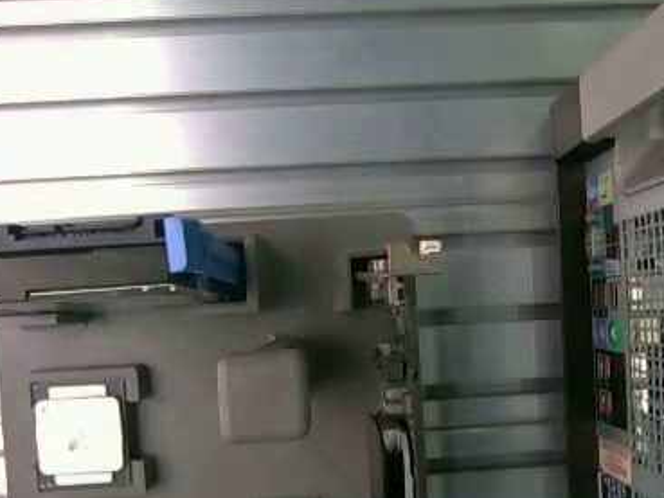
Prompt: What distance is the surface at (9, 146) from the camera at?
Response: I'd say 38.6 cm.

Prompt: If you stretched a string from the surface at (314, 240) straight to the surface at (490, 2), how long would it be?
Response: 15.8 cm

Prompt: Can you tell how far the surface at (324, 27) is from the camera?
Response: I'd estimate 39.0 cm.

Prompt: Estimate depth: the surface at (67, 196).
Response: Looks like 38.4 cm.

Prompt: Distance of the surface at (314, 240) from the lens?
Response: About 37.4 cm.

